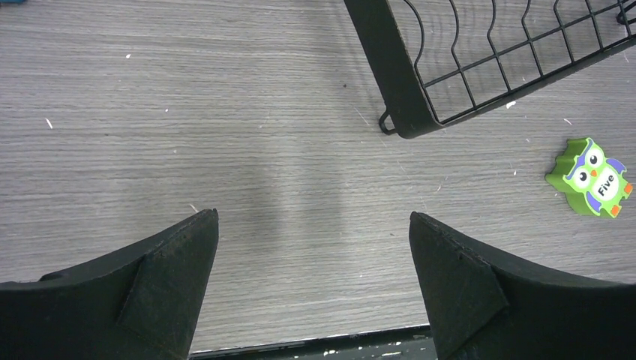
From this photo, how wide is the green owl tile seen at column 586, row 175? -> About 69mm
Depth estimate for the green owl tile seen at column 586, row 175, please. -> About 286mm
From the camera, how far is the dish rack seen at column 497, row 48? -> About 289mm
